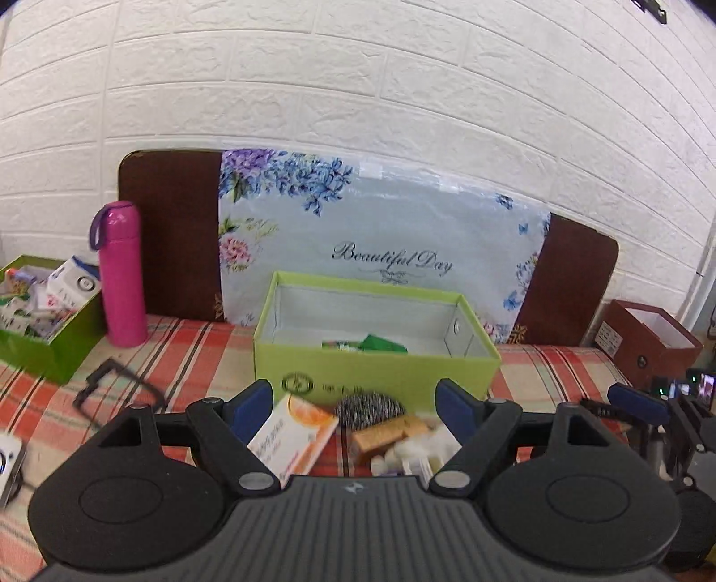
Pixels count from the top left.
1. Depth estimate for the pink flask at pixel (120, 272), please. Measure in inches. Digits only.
13.9
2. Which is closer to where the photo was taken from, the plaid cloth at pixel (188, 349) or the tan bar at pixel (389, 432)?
tan bar
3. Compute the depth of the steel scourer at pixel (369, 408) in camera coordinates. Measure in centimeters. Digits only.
34.1
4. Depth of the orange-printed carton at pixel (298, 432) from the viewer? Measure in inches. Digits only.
12.4
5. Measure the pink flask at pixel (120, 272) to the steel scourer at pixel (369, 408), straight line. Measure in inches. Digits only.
13.9
